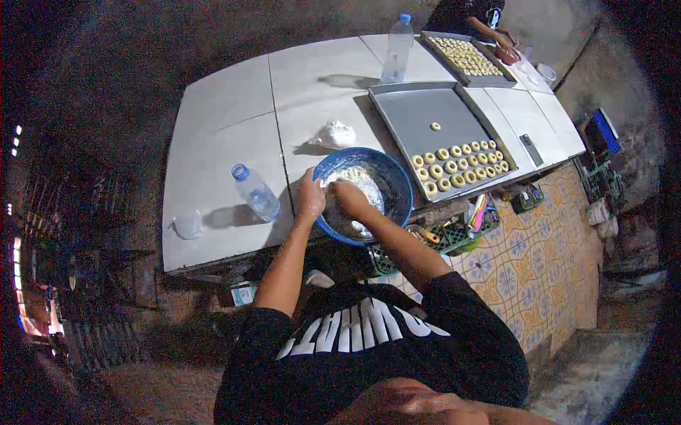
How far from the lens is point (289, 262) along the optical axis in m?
0.444

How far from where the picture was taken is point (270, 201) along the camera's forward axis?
559 millimetres

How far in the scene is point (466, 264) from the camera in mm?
1432

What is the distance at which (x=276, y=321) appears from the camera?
386 millimetres

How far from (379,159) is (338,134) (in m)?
0.137

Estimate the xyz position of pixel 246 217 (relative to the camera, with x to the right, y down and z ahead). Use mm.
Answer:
(-259, 10, 564)

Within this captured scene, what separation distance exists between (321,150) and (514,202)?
186.0 centimetres

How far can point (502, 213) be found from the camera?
155.7 centimetres

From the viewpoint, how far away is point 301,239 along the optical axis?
45.7cm

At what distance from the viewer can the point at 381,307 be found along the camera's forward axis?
1.181 ft

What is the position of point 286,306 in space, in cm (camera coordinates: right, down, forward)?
(-11.1, 18.9, 40.6)

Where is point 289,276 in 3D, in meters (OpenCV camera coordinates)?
(-0.107, 0.131, 0.433)

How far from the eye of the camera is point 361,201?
50.9 centimetres

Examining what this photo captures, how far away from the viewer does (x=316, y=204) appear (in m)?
0.483

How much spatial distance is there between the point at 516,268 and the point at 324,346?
6.313ft
